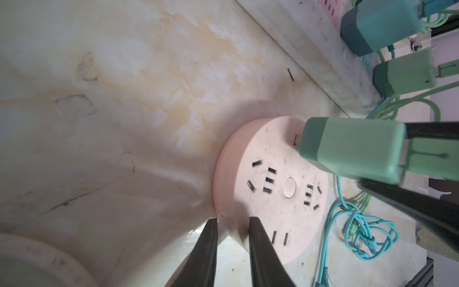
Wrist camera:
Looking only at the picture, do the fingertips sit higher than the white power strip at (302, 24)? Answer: No
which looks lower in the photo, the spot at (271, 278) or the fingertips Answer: The spot at (271, 278)
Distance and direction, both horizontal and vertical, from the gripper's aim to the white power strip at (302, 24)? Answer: 5.6 cm right / 10.5 cm up
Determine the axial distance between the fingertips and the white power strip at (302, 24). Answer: About 8.9 cm
